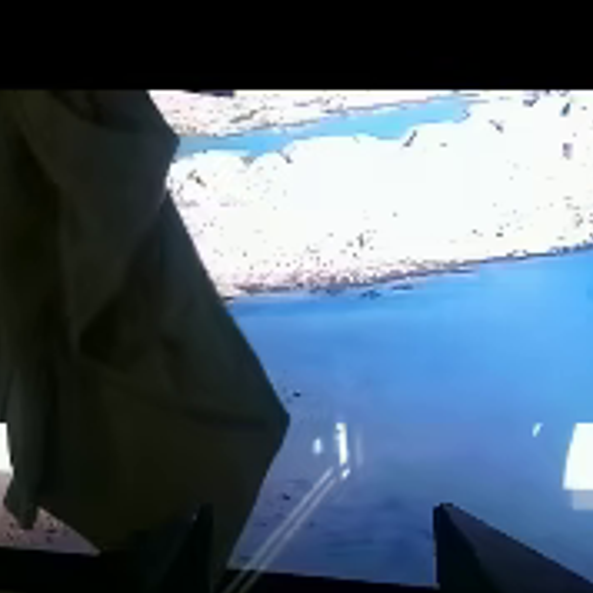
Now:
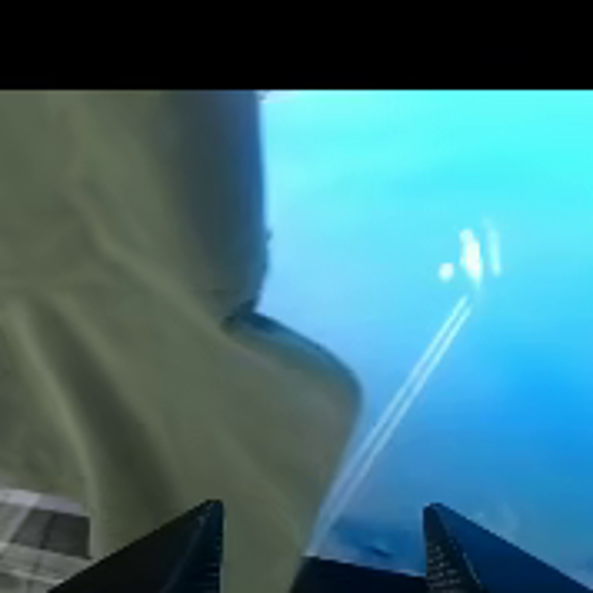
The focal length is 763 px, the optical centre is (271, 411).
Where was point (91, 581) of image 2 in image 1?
on the gripper
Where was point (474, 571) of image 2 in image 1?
on the gripper
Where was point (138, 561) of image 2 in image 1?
on the gripper
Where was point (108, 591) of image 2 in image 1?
on the gripper
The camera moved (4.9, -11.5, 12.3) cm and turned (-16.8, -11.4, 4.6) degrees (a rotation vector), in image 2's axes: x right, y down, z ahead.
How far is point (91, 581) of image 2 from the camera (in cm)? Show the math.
Match in image 1: it moves with the camera, so can't triangulate
Depth by eye ≈ 12.1 cm
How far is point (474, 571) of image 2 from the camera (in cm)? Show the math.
Match in image 1: it moves with the camera, so can't triangulate
Depth by eye ≈ 13.4 cm
